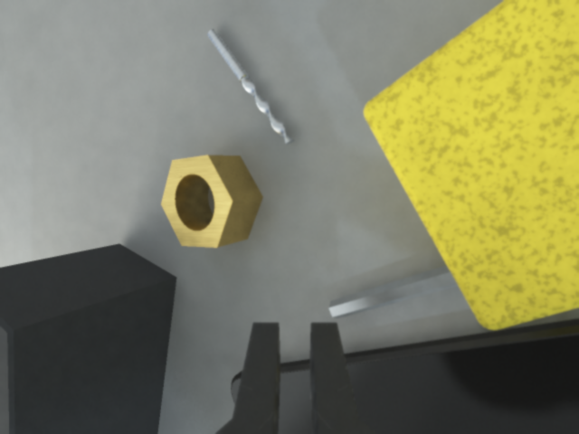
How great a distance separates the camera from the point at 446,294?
12.4cm

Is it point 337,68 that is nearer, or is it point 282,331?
point 337,68

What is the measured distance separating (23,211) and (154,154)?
177 millimetres

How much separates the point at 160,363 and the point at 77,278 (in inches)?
2.75

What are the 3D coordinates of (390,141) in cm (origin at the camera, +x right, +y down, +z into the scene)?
(2.4, -1.8, 8.9)

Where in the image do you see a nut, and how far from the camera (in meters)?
[194,202], 0.174 meters

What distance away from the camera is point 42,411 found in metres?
0.158

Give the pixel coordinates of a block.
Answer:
(84, 343)

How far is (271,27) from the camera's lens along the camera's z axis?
0.488ft

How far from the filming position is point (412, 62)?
0.397ft

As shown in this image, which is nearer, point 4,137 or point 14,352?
point 14,352

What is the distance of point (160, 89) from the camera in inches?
7.49

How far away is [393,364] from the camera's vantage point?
0.129 metres

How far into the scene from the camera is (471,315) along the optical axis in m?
0.121

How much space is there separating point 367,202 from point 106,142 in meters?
0.170

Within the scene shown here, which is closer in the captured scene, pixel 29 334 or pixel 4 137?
pixel 29 334

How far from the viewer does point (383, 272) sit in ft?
0.446

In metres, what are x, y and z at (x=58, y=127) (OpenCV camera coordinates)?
(-0.159, -0.061, 0.252)

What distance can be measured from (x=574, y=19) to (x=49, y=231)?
1.051 ft
